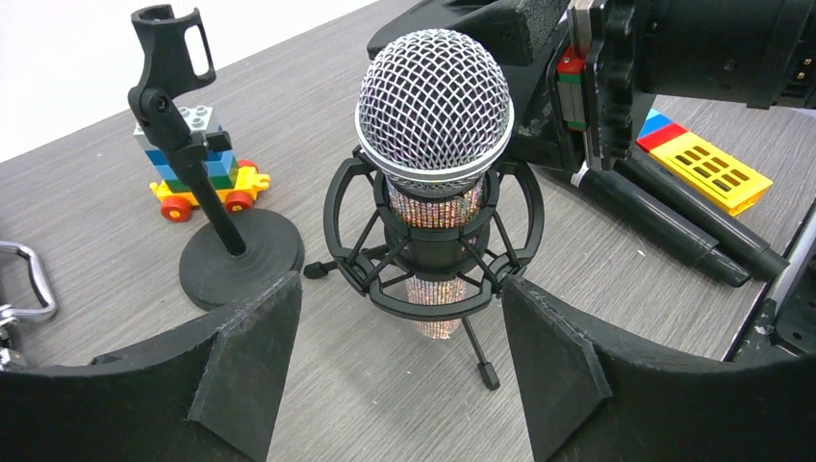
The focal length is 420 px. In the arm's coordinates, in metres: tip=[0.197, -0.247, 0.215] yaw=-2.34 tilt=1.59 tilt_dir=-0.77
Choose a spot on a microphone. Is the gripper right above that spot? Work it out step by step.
Microphone: at (435, 106)
Going straight down, the gripper lands at: (408, 439)
Error right in the image ~ 0.012 m
Error up in the image ~ 0.022 m
Image right, in the arm's axes = (cos(yaw), sin(yaw)) = (cos(-2.34), sin(-2.34)) = (-0.696, -0.718)
Image up, in the arm's axes = (-sin(yaw), cos(yaw)) = (0.718, -0.696)
Move = error right * image right + error up * image up = 0.012 * (-0.696, -0.718) + 0.022 * (0.718, -0.696) = (0.007, -0.024) m
Goal = tip + move = (0.197, -0.247) + (0.007, -0.024) = (0.204, -0.271) m
Length of the move = sqrt(0.007**2 + (-0.024)**2) = 0.025 m
Lined up (within 0.02 m)? 0.025 >= 0.02, so no
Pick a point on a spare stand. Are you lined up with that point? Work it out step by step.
Spare stand: at (240, 259)
Going straight down, the gripper lands at: (408, 439)
Error right in the image ~ -0.152 m
Error up in the image ~ 0.147 m
Image right, in the arm's axes = (cos(yaw), sin(yaw)) = (cos(-2.34), sin(-2.34)) = (-0.696, -0.718)
Image up, in the arm's axes = (-sin(yaw), cos(yaw)) = (0.718, -0.696)
Move = error right * image right + error up * image up = -0.152 * (-0.696, -0.718) + 0.147 * (0.718, -0.696) = (0.211, 0.007) m
Goal = tip + move = (0.197, -0.247) + (0.211, 0.007) = (0.408, -0.240) m
Length of the move = sqrt(0.211**2 + 0.007**2) = 0.211 m
Lined up (within 0.02 m)? 0.211 >= 0.02, so no
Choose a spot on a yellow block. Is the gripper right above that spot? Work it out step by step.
Yellow block: at (723, 173)
Going straight down, the gripper lands at: (408, 439)
Error right in the image ~ 0.319 m
Error up in the image ~ 0.232 m
Image right, in the arm's axes = (cos(yaw), sin(yaw)) = (cos(-2.34), sin(-2.34)) = (-0.696, -0.718)
Image up, in the arm's axes = (-sin(yaw), cos(yaw)) = (0.718, -0.696)
Move = error right * image right + error up * image up = 0.319 * (-0.696, -0.718) + 0.232 * (0.718, -0.696) = (-0.055, -0.391) m
Goal = tip + move = (0.197, -0.247) + (-0.055, -0.391) = (0.142, -0.638) m
Length of the move = sqrt((-0.055)**2 + (-0.391)**2) = 0.395 m
Lined up (within 0.02 m)? 0.395 >= 0.02, so no
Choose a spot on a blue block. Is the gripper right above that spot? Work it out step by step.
Blue block: at (657, 125)
Going straight down, the gripper lands at: (408, 439)
Error right in the image ~ 0.282 m
Error up in the image ~ 0.311 m
Image right, in the arm's axes = (cos(yaw), sin(yaw)) = (cos(-2.34), sin(-2.34)) = (-0.696, -0.718)
Image up, in the arm's axes = (-sin(yaw), cos(yaw)) = (0.718, -0.696)
Move = error right * image right + error up * image up = 0.282 * (-0.696, -0.718) + 0.311 * (0.718, -0.696) = (0.027, -0.419) m
Goal = tip + move = (0.197, -0.247) + (0.027, -0.419) = (0.224, -0.666) m
Length of the move = sqrt(0.027**2 + (-0.419)**2) = 0.420 m
Lined up (within 0.02 m)? 0.420 >= 0.02, so no
